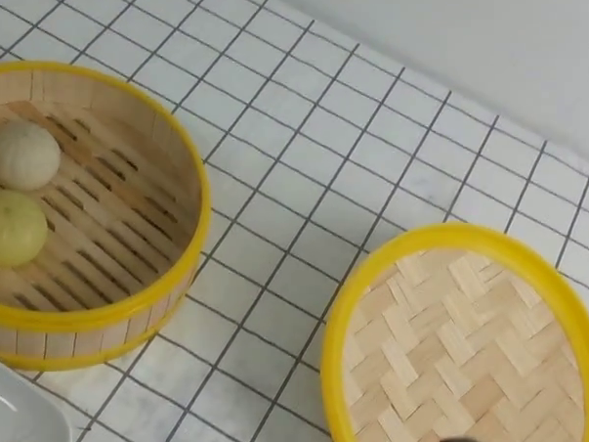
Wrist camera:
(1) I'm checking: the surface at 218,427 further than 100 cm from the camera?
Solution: nope
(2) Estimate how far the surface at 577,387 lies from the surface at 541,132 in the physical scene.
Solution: 31.0 cm
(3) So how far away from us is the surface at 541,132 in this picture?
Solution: 85.2 cm
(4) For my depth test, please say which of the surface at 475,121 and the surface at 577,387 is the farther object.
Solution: the surface at 475,121
